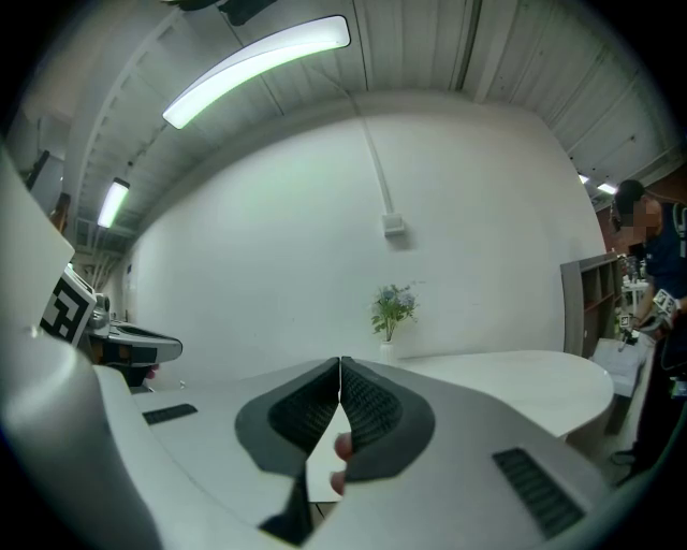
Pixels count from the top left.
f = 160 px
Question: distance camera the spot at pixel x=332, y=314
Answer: About 69.4 cm.

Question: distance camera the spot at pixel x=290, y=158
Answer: About 86.3 cm.

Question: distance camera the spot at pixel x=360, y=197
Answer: About 73.6 cm.

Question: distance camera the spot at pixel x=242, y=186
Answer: About 91.8 cm.

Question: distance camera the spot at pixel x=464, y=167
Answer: About 64.9 cm.

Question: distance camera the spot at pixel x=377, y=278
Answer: About 67.5 cm.

